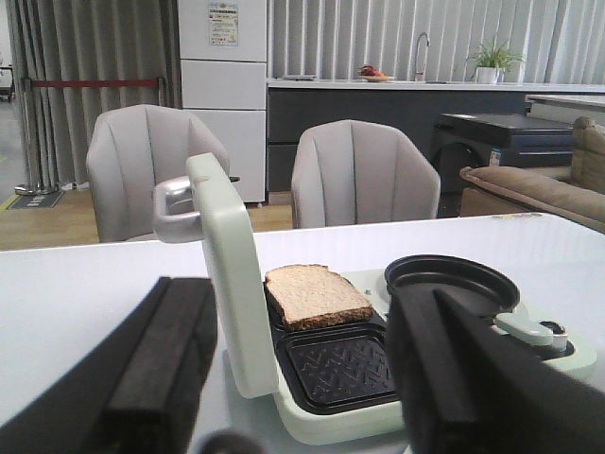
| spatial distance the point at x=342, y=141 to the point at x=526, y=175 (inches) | 31.4 |
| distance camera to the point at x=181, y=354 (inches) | 3.4 |
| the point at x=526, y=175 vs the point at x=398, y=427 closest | point at x=398, y=427 |
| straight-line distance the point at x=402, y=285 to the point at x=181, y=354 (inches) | 22.5 |
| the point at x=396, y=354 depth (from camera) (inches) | 4.1 |
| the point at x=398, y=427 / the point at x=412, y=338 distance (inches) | 14.8 |
